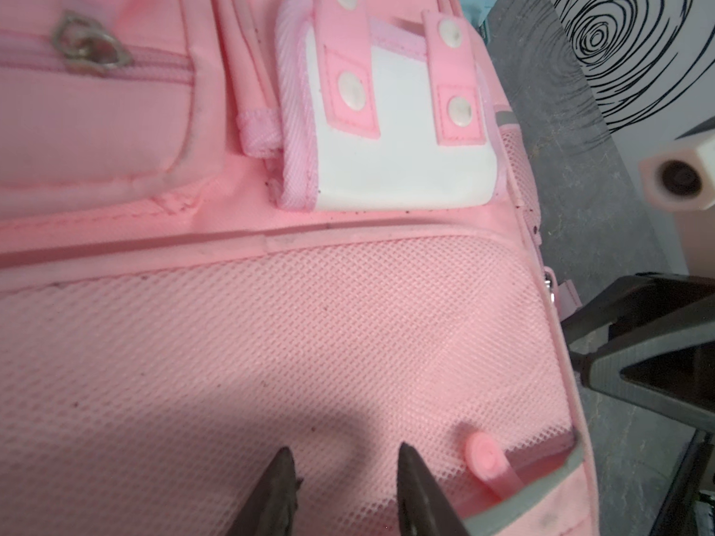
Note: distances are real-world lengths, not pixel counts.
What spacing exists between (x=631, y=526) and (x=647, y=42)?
0.611m

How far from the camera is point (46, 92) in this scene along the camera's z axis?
0.251 feet

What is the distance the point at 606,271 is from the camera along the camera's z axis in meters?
0.365

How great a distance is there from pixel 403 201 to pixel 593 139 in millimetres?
477

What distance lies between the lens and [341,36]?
11.8 centimetres

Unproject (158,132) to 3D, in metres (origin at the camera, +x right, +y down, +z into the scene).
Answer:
(-0.057, -0.036, 0.090)

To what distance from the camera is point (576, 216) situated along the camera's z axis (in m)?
0.366

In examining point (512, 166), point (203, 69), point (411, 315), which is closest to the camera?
point (203, 69)

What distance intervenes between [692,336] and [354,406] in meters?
0.157

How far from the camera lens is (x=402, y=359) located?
0.117 m

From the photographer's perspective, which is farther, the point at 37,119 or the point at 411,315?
the point at 411,315

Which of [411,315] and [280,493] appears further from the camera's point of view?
[411,315]

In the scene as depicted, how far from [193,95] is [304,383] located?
90 mm

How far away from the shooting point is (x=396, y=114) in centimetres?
13.4

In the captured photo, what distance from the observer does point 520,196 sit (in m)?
0.169

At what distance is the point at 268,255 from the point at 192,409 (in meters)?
0.047

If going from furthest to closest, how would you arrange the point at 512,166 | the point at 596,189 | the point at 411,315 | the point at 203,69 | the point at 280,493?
the point at 596,189, the point at 512,166, the point at 411,315, the point at 203,69, the point at 280,493

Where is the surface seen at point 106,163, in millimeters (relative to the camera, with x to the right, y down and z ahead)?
(-66, -26, 82)

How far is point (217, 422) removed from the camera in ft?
0.292

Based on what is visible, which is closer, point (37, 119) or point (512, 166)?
point (37, 119)

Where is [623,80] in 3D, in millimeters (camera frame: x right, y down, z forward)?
(427, -281, 533)

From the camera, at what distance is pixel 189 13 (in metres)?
0.094
